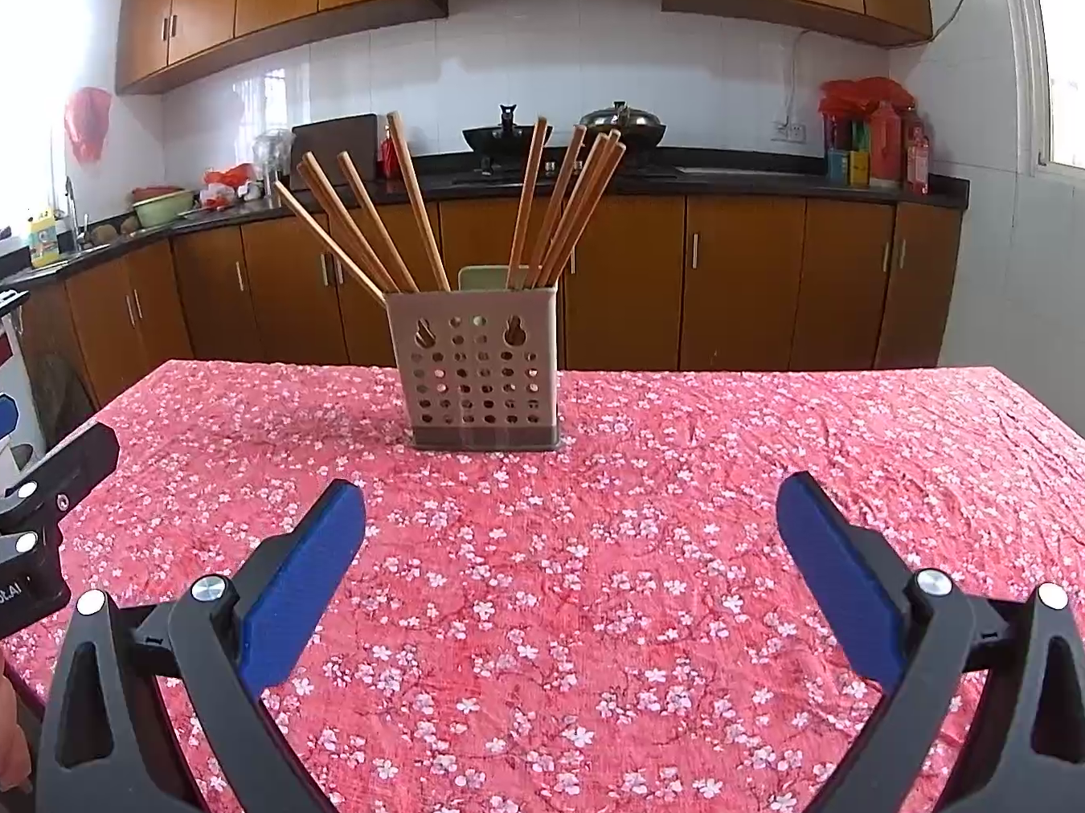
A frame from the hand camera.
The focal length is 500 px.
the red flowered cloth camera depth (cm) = 22.7
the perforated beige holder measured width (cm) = 12.4
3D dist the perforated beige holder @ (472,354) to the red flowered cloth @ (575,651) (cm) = 22.6
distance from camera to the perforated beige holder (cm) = 37.3
